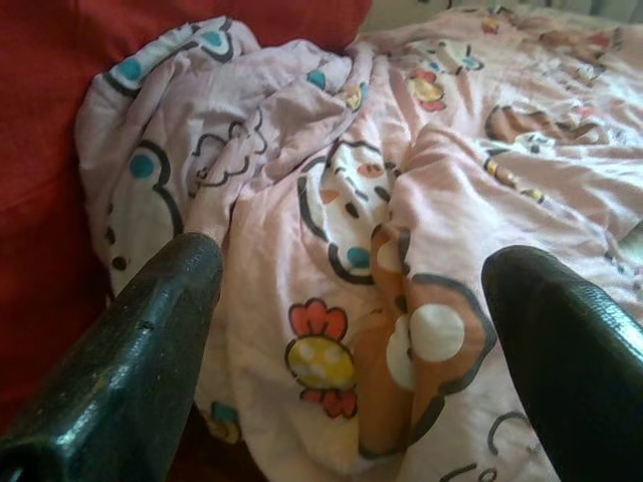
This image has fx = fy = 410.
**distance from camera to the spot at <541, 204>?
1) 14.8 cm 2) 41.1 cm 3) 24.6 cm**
2)

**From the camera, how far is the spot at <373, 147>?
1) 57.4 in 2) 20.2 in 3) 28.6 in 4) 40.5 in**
2)

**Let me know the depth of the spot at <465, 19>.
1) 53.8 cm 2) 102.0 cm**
2)

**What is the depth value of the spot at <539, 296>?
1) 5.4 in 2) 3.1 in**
2)

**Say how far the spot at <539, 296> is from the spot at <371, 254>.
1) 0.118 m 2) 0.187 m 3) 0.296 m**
3)

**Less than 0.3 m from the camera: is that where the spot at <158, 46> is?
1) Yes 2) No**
2)

